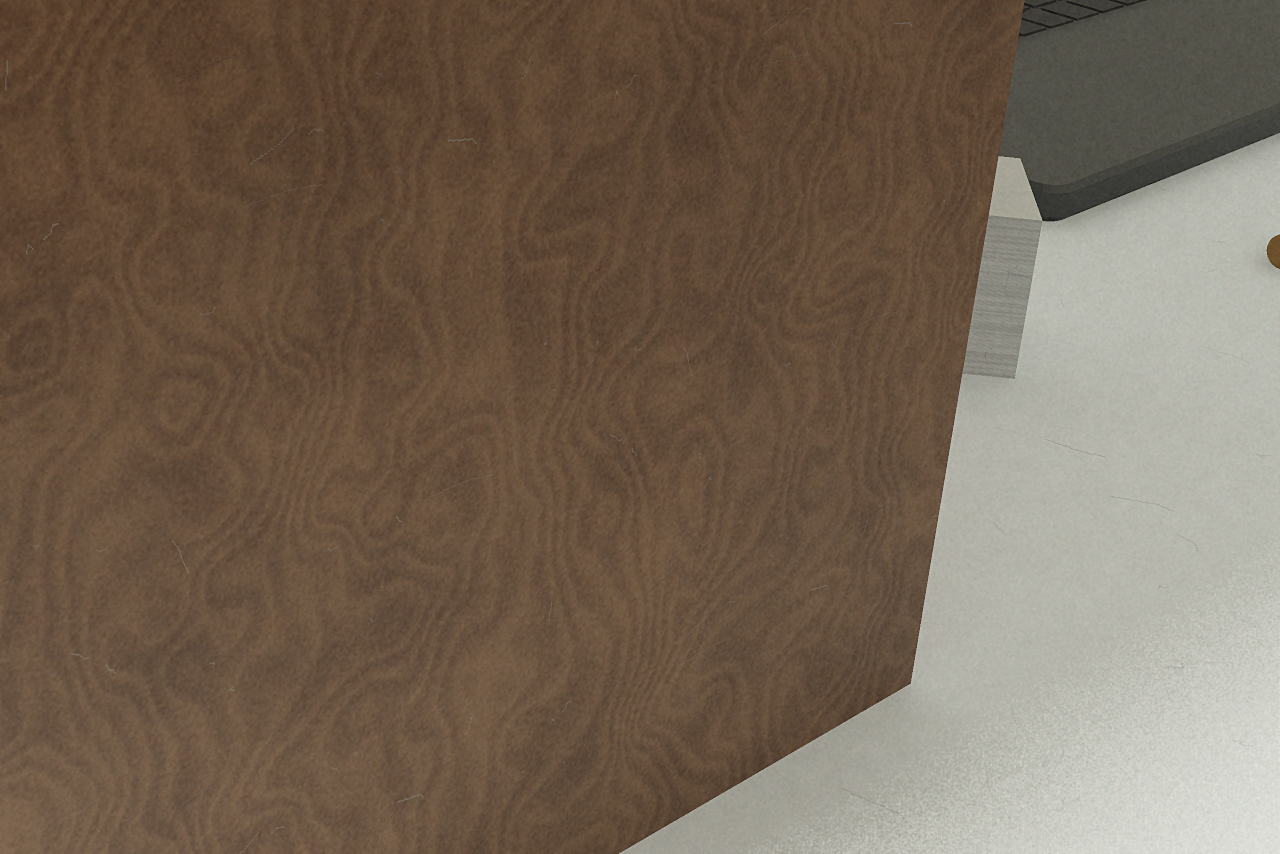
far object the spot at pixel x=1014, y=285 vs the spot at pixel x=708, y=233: The spot at pixel x=1014, y=285
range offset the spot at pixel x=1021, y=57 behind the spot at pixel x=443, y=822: 0.510 m
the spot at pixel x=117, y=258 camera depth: 0.339 m
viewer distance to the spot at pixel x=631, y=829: 0.488 m
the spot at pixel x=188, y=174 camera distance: 0.344 m
